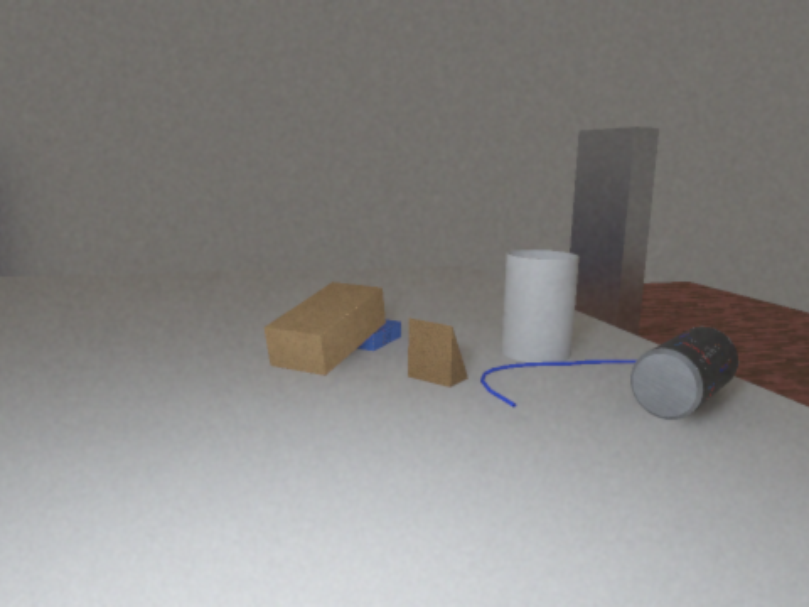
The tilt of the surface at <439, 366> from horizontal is 90 degrees.
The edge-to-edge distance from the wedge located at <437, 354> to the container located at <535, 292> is 9.2cm.
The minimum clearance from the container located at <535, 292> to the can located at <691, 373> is 11.8cm.
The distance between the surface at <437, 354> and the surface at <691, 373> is 24.1cm.
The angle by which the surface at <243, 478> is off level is 0 degrees.
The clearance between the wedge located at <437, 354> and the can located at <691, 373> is 16.7cm.
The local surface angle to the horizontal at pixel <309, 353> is 78 degrees.
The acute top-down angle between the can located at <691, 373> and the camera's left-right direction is 48 degrees.
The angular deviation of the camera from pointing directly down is 78 degrees.
